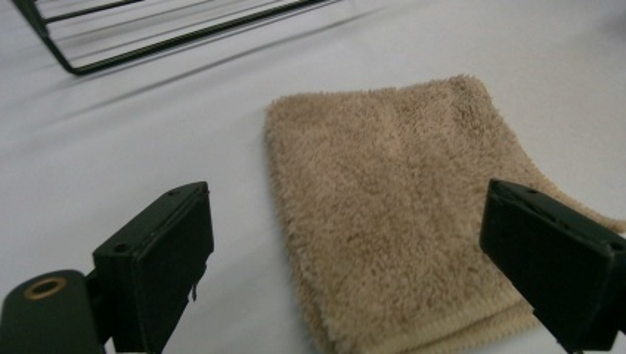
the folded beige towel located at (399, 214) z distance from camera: 147 mm
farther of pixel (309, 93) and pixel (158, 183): pixel (309, 93)
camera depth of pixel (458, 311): 129 mm
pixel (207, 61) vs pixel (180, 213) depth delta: 115 mm
